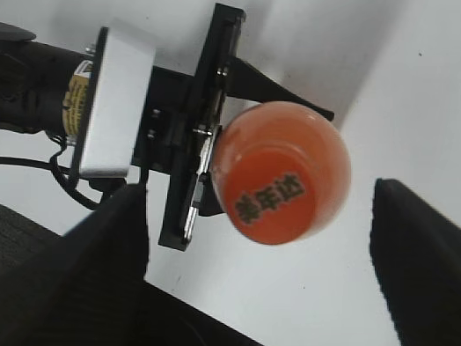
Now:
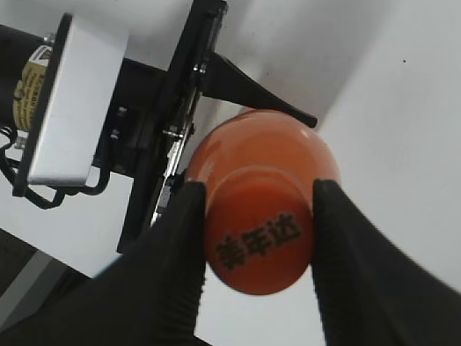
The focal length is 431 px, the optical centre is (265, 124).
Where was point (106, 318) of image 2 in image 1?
on the gripper
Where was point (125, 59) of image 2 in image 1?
[156, 66]
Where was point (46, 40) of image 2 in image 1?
[87, 53]
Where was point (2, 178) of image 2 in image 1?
[54, 185]
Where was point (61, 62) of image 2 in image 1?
[101, 67]
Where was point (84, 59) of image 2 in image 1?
[121, 65]
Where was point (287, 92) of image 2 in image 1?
[308, 91]
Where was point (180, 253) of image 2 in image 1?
on the gripper
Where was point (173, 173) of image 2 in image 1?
[205, 171]
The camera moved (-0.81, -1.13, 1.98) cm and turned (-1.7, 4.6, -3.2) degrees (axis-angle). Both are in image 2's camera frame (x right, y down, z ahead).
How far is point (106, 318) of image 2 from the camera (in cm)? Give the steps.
Match in image 1: it moves with the camera, so can't triangulate
Estimated depth ≈ 6.3 cm
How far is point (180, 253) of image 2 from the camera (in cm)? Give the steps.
Match in image 1: it moves with the camera, so can't triangulate
Estimated depth ≈ 9.1 cm
